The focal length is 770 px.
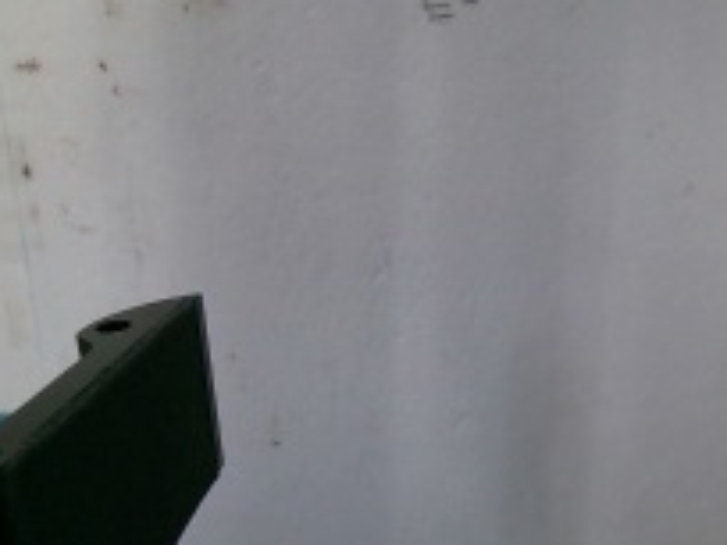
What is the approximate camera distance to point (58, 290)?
26.6 cm

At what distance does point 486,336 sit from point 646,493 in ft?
0.244

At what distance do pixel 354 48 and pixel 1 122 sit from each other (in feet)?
0.370

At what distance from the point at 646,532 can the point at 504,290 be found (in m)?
0.094

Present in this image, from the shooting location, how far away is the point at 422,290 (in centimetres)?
24.2

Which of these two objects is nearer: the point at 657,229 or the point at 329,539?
the point at 657,229

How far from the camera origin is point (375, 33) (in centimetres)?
23.2

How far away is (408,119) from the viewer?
0.769 feet

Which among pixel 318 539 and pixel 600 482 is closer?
pixel 600 482

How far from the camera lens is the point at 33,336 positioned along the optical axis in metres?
0.270

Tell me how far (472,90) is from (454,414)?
0.101 metres

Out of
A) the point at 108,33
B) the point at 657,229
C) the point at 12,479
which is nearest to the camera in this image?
the point at 12,479

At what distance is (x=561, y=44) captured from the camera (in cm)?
22.2

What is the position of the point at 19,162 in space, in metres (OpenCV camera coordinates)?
(-0.105, -0.034, 0.261)

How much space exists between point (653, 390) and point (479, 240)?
73mm

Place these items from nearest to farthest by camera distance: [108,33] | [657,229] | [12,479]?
[12,479] → [657,229] → [108,33]

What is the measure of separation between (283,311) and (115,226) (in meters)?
0.059

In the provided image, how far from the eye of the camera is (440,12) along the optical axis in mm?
228

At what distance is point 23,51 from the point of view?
0.254 m

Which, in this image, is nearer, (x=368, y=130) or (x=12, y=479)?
(x=12, y=479)

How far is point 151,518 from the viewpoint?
88mm

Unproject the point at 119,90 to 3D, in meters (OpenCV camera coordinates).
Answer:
(-0.072, -0.055, 0.250)

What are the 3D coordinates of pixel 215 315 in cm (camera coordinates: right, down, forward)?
(-4.6, 1.4, 25.7)
